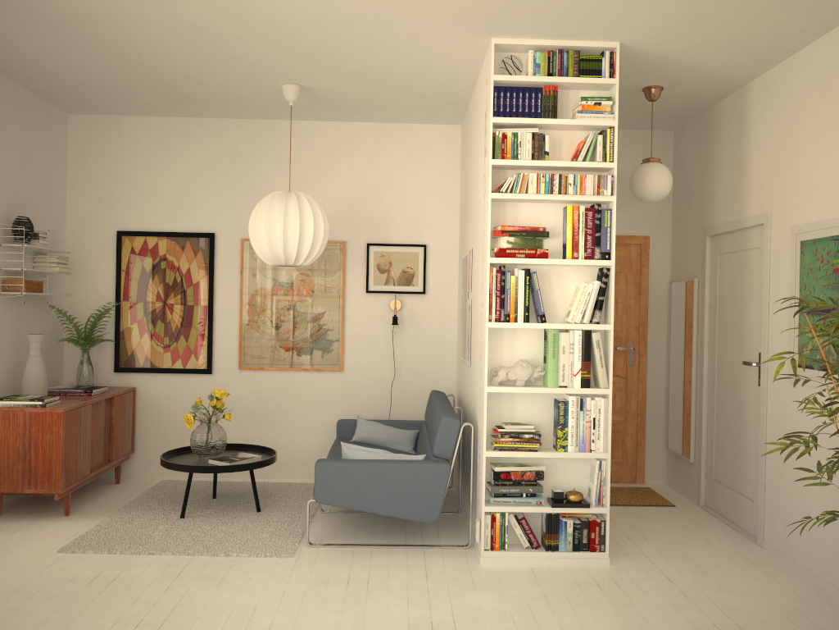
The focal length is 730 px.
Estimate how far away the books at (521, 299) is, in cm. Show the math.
Opposite edges: (521, 269), (520, 323)
True span ~ 30.5 cm
Apparent span = sqrt((521 - 520)**2 + (323 - 269)**2) = 54 px
Distance = focal length * true span / apparent span = 730 * 30.5 / 54 = 412.3 cm
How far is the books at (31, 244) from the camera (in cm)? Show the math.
Opposite edges: (14, 242), (48, 245)
True span ~ 23.9 cm
Apparent span = sqrt((48 - 14)**2 + (245 - 242)**2) = 34 px
Distance = focal length * true span / apparent span = 730 * 23.9 / 34 = 513.1 cm
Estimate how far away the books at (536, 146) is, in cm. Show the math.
Opposite edges: (536, 132), (535, 160)
True span ~ 15.6 cm
Apparent span = sqrt((536 - 535)**2 + (160 - 132)**2) = 28 px
Distance = focal length * true span / apparent span = 730 * 15.6 / 28 = 406.7 cm
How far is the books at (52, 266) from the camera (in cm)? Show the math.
Opposite edges: (33, 266), (67, 264)
True span ~ 25.3 cm
Apparent span = sqrt((67 - 33)**2 + (266 - 264)**2) = 34 px
Distance = focal length * true span / apparent span = 730 * 25.3 / 34 = 543.2 cm
